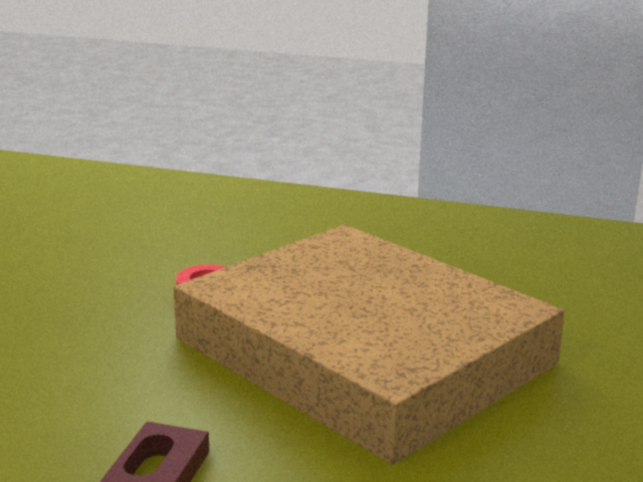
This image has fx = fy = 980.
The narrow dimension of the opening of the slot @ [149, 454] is 2.4 centimetres.
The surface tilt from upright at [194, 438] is 90 deg.
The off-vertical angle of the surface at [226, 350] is 0 deg.
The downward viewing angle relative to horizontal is 23 deg.
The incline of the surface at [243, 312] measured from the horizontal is 0 deg.
